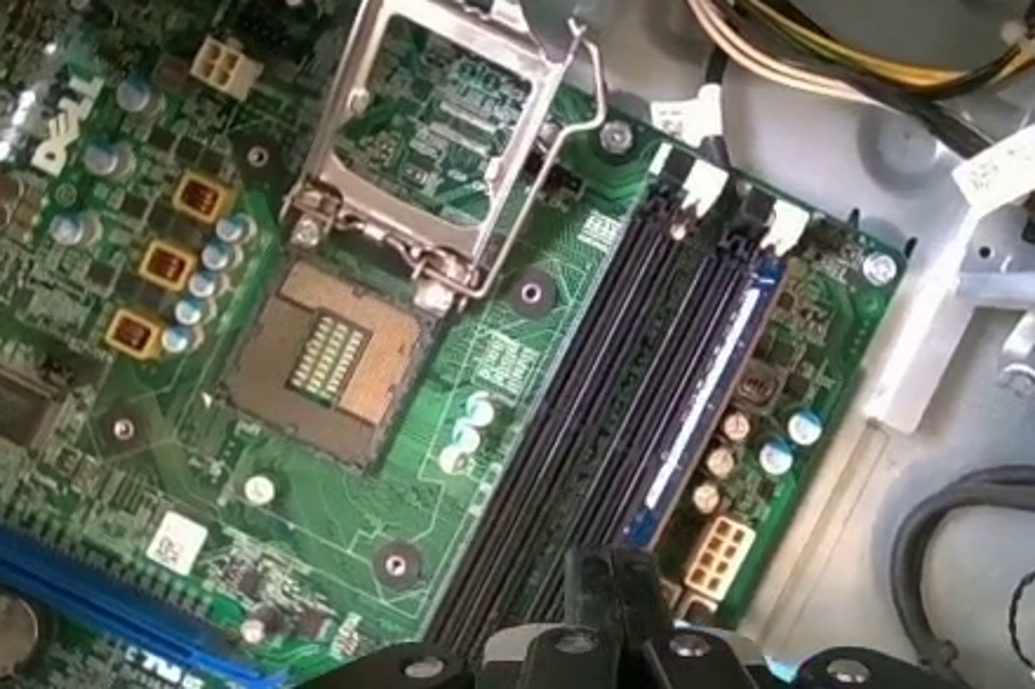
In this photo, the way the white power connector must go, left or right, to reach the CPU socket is left.
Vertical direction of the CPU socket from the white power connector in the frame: up
